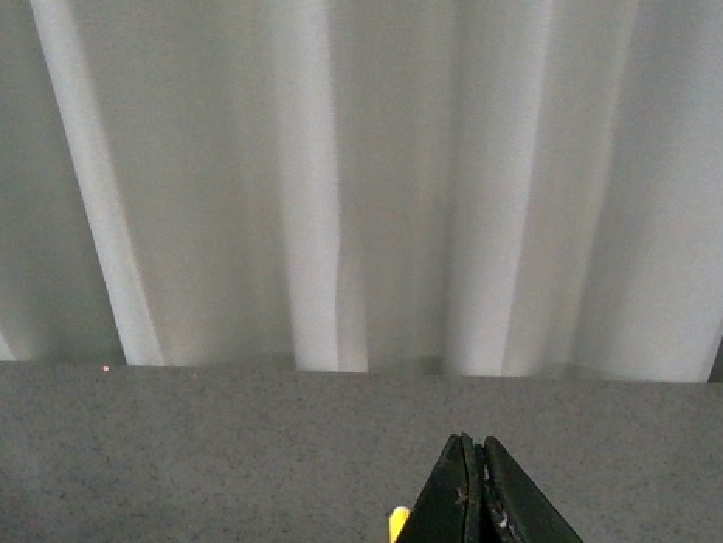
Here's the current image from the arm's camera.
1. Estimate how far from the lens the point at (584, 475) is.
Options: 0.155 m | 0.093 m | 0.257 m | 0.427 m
0.427 m
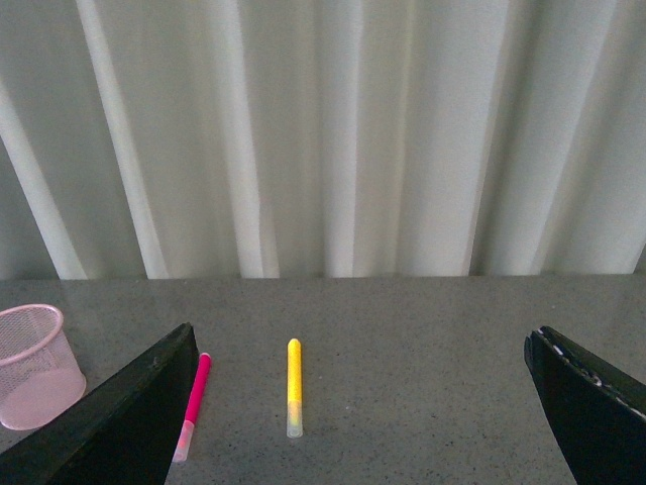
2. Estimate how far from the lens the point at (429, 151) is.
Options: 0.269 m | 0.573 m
0.573 m
